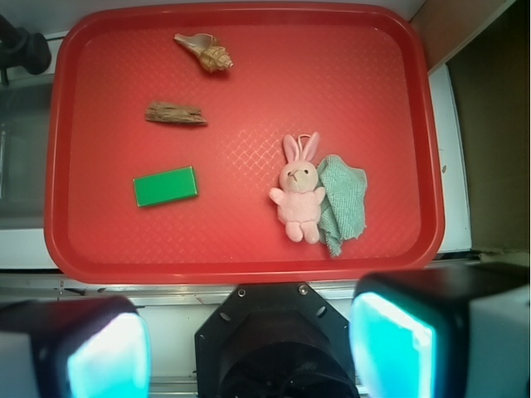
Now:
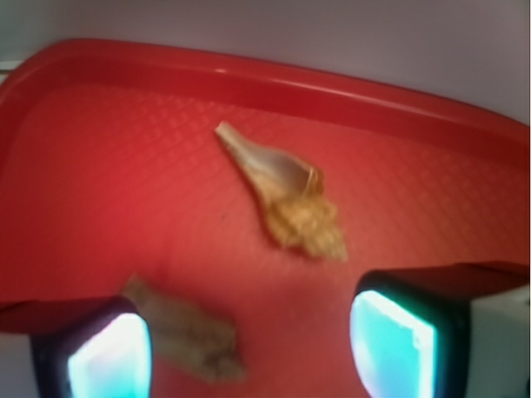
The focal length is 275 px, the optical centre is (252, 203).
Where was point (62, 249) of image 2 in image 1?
[118, 103]
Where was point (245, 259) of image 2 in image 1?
[198, 85]
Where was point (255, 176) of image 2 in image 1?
[193, 48]
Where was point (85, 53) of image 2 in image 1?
[104, 19]
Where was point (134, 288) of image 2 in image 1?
[155, 105]
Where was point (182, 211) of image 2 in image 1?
[167, 73]
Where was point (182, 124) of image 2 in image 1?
[157, 40]
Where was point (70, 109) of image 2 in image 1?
[104, 47]
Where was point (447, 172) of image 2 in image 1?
[281, 31]
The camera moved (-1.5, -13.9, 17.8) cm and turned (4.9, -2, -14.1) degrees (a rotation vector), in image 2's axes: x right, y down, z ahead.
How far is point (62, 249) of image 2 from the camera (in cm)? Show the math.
In image 1: (118, 103)
Lens distortion: too large to triangulate
Depth ≈ 13.0 cm
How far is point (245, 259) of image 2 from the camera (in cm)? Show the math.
In image 1: (198, 85)
Lens distortion: small
With the camera's turn undone = (198, 85) rotated by (-4.9, 2, 14.1) degrees = (236, 104)
Shift in y = 104 - 259 = -155 px
Pixels from centre = 104 - 203 = -99 px
Depth = (focal length * move down - pixels from centre * move ahead) / shift = (275 * (-13.9) - (-99) * 17.8) / (-155) = (-3822.5 - (-1762.2)) / (-155) = -2060.3 / (-155) = 13.3 cm
